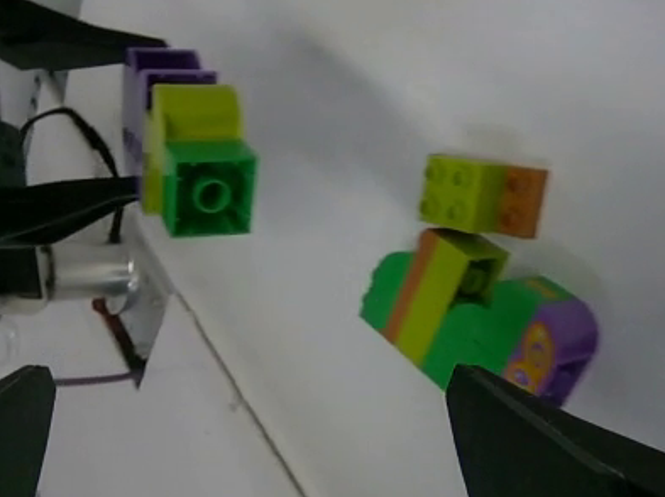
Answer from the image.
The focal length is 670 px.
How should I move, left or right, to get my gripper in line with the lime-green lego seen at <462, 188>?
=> right
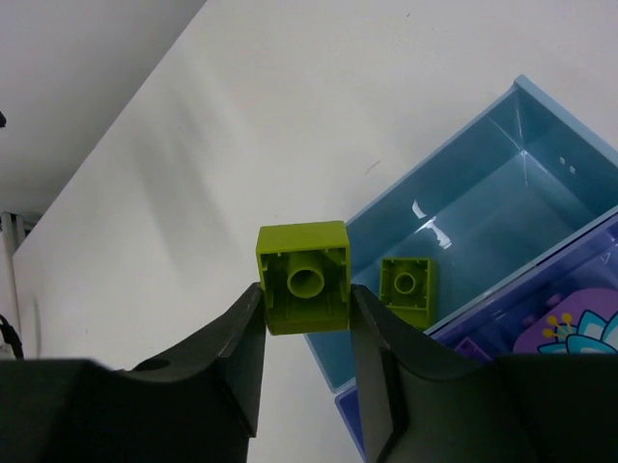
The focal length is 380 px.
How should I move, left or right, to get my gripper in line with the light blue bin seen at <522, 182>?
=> right
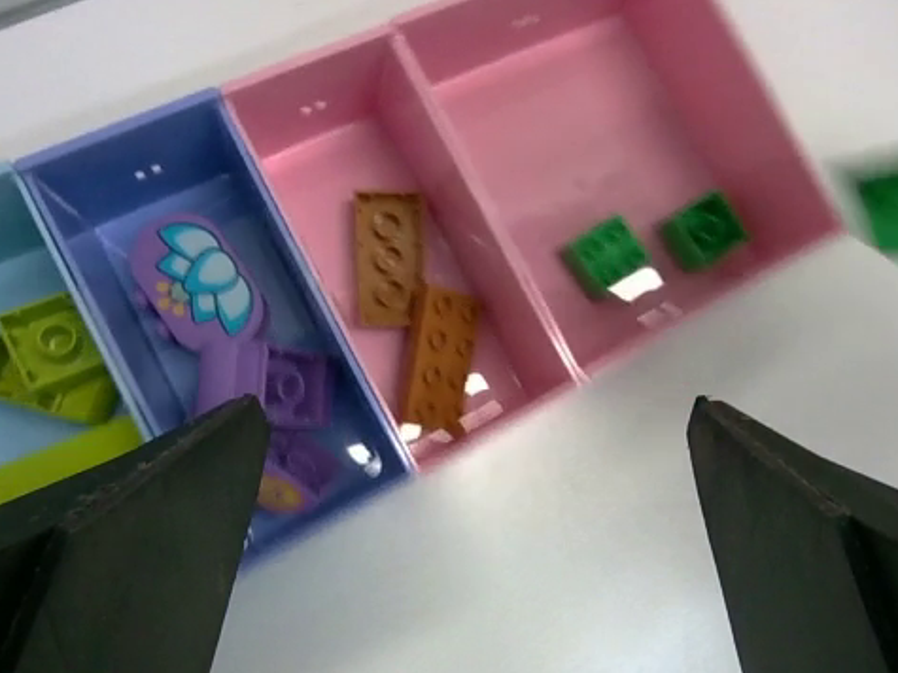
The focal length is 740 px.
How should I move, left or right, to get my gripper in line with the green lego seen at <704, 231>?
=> right
